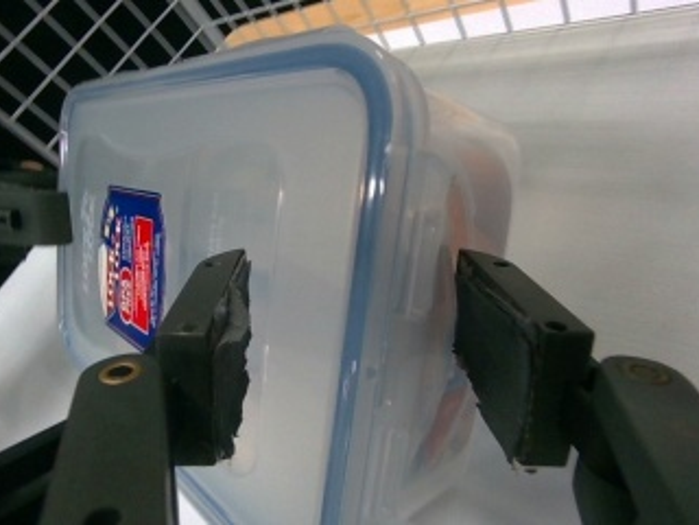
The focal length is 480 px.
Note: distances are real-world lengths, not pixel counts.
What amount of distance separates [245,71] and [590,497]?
0.10 metres

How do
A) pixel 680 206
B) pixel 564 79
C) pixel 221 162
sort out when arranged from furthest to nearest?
pixel 564 79 > pixel 680 206 > pixel 221 162

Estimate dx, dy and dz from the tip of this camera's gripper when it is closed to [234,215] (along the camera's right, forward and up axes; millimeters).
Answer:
(-30, 11, 19)

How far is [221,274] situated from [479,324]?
0.155 feet

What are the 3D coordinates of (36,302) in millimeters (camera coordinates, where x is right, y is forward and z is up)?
(-260, 373, -34)

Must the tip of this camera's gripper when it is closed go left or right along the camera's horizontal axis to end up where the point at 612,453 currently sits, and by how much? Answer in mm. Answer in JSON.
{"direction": "right", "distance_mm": 34}

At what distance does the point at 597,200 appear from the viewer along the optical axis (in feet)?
0.56

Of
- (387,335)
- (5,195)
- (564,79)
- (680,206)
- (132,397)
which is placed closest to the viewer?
(132,397)

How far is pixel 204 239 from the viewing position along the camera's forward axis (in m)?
0.14

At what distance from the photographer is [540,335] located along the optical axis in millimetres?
71

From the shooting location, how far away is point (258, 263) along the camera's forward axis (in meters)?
0.11

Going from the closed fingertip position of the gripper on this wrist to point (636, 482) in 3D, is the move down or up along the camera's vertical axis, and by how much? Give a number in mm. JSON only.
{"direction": "down", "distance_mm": 18}

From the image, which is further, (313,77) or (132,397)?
(313,77)

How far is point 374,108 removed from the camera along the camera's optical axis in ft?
0.27

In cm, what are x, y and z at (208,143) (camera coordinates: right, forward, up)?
(-4.1, 13.6, 3.5)

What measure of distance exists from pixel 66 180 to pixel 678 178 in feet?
0.80

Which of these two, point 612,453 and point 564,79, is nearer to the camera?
point 612,453

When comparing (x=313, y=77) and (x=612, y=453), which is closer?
(x=612, y=453)

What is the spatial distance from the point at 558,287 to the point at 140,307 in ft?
0.49

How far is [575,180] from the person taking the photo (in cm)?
18.0

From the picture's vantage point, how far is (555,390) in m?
0.07

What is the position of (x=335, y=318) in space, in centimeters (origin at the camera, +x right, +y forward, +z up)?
(-0.3, 8.8, -1.0)

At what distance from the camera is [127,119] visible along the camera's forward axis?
0.585ft

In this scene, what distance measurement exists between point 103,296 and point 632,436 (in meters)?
0.20

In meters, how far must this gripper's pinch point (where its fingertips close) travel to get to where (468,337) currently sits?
0.03

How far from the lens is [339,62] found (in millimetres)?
88

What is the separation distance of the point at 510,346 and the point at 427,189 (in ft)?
0.10
